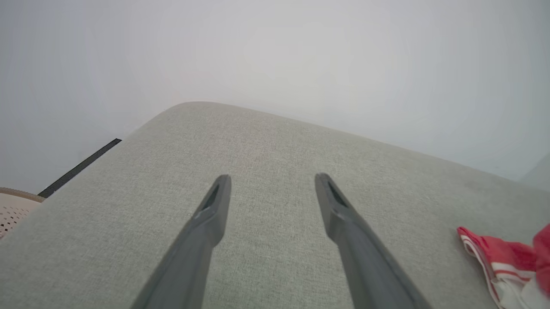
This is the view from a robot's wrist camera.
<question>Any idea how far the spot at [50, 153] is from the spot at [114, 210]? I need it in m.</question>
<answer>Somewhere around 0.682 m.</answer>
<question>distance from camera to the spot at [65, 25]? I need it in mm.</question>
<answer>The spot at [65, 25] sits about 465 mm away.</answer>
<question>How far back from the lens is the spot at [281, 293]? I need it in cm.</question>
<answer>Approximately 17.0 cm.</answer>
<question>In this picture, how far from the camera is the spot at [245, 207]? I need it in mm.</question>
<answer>About 227 mm.</answer>
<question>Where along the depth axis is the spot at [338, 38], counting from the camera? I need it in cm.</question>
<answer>I'd estimate 44.4 cm.</answer>
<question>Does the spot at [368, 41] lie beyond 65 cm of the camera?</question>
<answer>no</answer>
